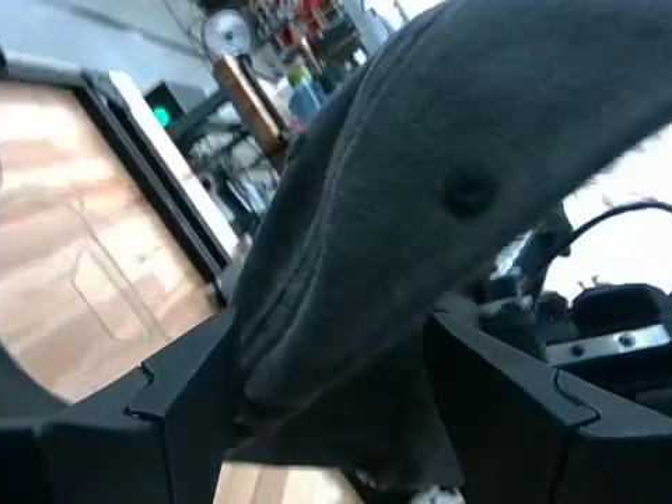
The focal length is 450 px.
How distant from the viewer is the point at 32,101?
503 millimetres

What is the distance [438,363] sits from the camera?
0.320 ft

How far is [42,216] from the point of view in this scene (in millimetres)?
424

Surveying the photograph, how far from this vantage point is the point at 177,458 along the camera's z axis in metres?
0.07

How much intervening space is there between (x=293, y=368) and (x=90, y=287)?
0.42m

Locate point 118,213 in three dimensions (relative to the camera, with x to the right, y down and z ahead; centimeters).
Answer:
(-27.9, -4.9, 56.1)

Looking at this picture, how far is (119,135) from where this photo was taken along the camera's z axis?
2.020 ft

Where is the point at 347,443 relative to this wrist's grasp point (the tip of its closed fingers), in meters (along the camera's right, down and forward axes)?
(0.002, 0.049, 0.054)

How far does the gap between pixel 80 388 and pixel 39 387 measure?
0.128 feet

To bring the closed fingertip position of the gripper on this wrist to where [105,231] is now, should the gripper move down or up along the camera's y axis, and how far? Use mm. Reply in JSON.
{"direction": "up", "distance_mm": 44}

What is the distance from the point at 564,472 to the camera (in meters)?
0.06

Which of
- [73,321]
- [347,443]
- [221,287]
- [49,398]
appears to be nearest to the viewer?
[347,443]

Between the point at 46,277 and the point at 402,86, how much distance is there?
416mm

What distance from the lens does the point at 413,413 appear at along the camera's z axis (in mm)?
170

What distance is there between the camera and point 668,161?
3.64 m

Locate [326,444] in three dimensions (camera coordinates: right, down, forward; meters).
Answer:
(-0.003, 0.068, 0.160)

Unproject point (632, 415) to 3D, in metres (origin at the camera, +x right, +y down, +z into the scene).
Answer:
(0.040, 0.022, 0.063)

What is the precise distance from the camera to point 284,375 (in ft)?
0.33

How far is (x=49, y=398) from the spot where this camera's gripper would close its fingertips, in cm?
32.2

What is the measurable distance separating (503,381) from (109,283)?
0.49m

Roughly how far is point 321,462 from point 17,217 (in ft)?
1.25

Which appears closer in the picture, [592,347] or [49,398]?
[592,347]

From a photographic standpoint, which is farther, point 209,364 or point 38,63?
point 38,63

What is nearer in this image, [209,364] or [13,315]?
[209,364]

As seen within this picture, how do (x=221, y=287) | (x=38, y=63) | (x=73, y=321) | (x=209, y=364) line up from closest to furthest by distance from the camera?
(x=209, y=364) → (x=73, y=321) → (x=38, y=63) → (x=221, y=287)

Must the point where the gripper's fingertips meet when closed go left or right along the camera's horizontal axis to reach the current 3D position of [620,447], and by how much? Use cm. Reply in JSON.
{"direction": "right", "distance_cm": 2.9}

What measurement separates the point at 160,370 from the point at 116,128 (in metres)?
0.64
